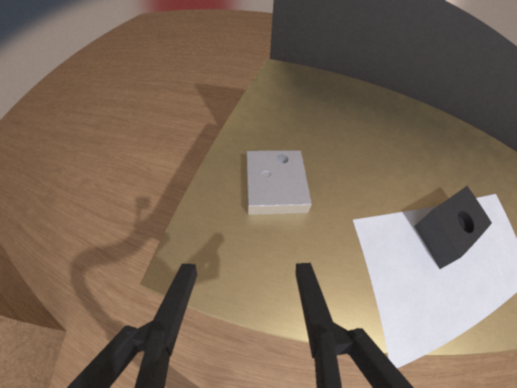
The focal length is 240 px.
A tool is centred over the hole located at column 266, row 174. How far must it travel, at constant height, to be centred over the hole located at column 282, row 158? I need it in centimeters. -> 4.1
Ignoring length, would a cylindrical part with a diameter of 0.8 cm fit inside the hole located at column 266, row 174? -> Yes.
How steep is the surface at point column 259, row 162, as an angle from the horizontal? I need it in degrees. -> 0
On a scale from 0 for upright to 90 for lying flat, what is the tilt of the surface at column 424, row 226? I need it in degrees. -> 0
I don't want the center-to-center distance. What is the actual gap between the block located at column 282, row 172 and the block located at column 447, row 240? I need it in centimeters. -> 18.5
